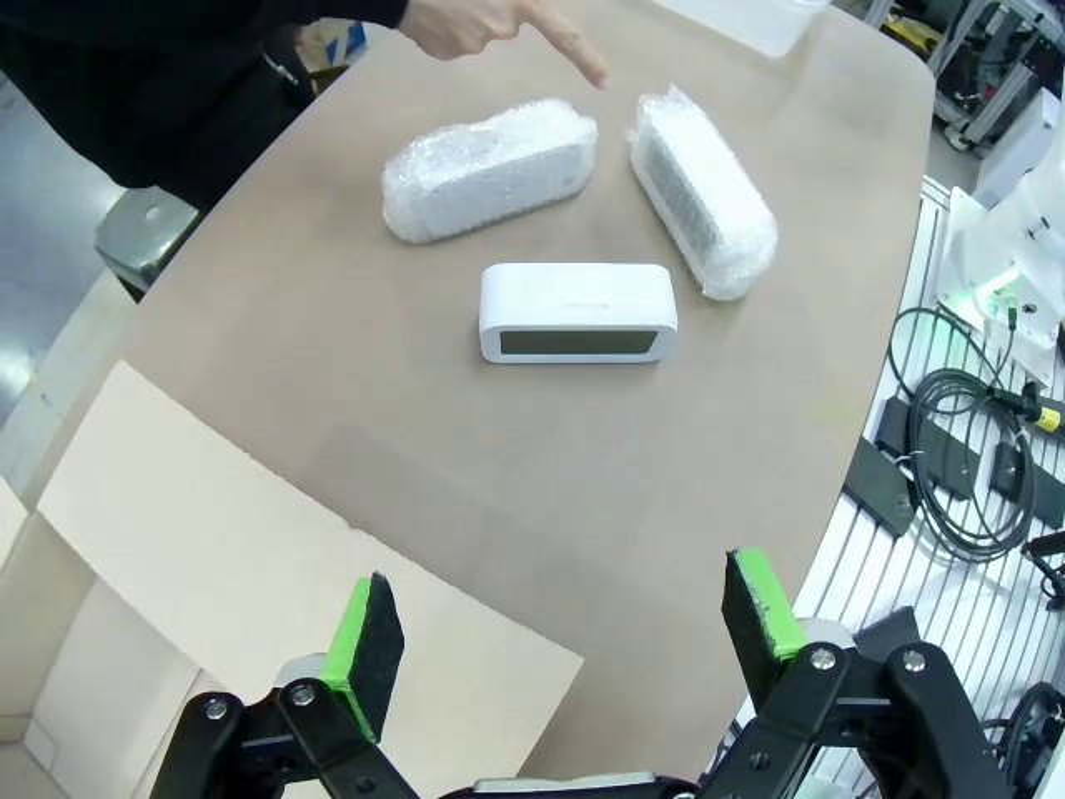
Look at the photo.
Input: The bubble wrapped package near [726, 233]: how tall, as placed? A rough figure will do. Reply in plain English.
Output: It's 8 centimeters tall.
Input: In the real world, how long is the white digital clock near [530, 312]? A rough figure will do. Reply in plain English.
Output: That's around 13 centimeters.
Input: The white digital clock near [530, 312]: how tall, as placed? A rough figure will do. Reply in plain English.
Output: I'd say 7 centimeters.
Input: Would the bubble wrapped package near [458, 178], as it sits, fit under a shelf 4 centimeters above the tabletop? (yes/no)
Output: No
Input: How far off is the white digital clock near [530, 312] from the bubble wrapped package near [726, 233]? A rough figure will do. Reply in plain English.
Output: About 16 centimeters.
